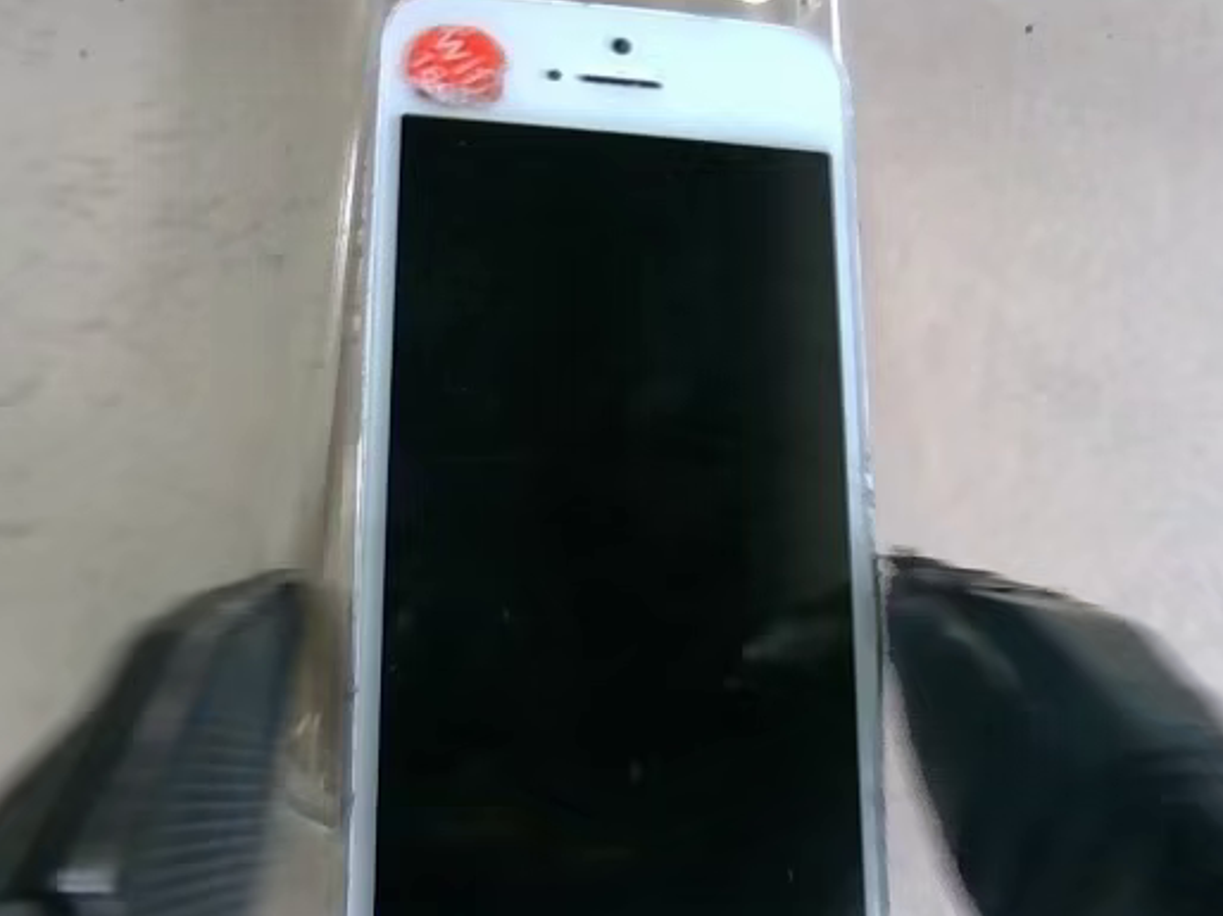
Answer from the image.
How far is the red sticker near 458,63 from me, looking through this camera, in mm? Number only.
102
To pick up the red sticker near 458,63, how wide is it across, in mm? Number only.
11
